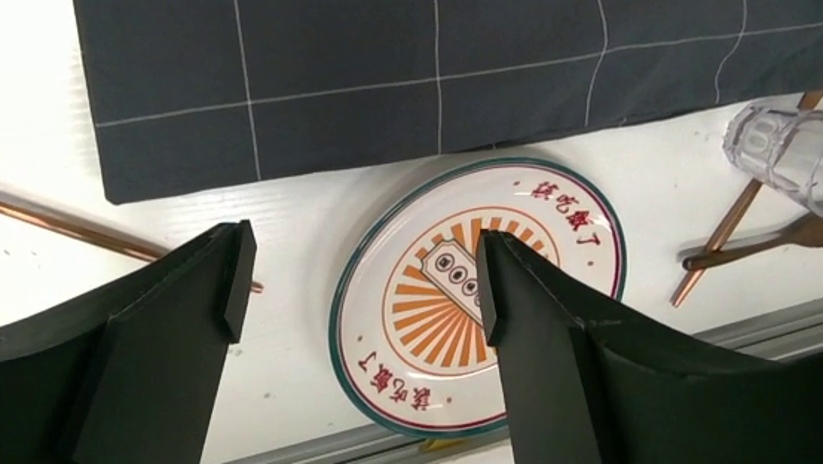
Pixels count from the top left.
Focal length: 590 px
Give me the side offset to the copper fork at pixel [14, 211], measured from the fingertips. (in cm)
left 17.3 cm
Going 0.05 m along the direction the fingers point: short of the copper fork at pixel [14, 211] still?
yes
